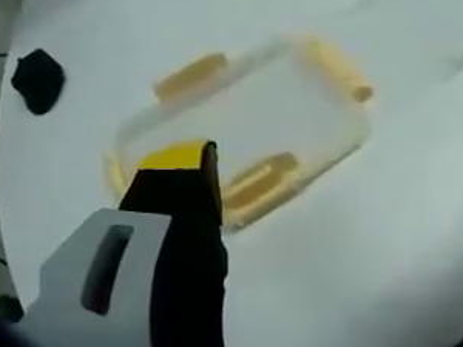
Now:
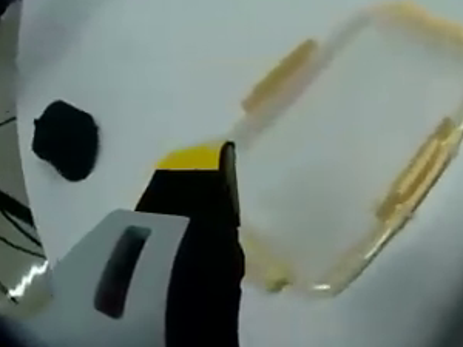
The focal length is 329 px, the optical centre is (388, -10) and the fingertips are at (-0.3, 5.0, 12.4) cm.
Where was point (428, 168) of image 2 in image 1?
[257, 191]
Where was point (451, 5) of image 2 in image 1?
[366, 54]
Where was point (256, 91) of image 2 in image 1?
[167, 82]
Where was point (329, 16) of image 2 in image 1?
[259, 34]
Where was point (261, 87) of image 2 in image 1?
[172, 80]
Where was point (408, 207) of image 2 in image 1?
[236, 217]
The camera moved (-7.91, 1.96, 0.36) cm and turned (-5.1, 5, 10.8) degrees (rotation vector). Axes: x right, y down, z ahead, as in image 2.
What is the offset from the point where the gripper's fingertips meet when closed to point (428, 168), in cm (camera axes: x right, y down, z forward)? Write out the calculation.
Same point in image 1: (257, 191)
Lens distortion: too large to triangulate
Depth ≈ 13.8 cm
Right of the camera ≈ 1.9 cm
Down from the camera ≈ 8.4 cm
From the fingertips = (right, down, depth) - fingertips = (1.9, 8.4, 13.8) - (-0.3, 5.0, 12.4) = (2.2, 3.4, 1.4) cm
Between the fingers? no
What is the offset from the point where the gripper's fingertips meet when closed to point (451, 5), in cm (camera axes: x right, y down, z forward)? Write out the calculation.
Same point in image 1: (366, 54)
Lens distortion: small
Without the rotation = (366, 54) rotated by (5.1, -5, -10.8) degrees = (347, 30)
Shift in x = 347 - 451 = -104 px
Pixels from centre = 347 - 388 = -41 px
Depth = (focal length * move right - pixels from centre * move ahead) / shift = (329 * (-7.91) - (-41) * 0.36) / (-104) = (-2602.39 - (-14.76)) / (-104) = -2587.63 / (-104) = 24.9 cm
Right of the camera = (x - centre x) * depth / focal length = (451 - 388) * 24.9 / 329 = 4.8 cm
Down from the camera = (y - centre y) * depth / focal length = (5 - (-10)) * 24.9 / 329 = 1.1 cm
From the fingertips = (right, down, depth) - fingertips = (4.8, 1.1, 24.9) - (-0.3, 5.0, 12.4) = (5.1, -3.9, 12.5) cm
Between the fingers? no
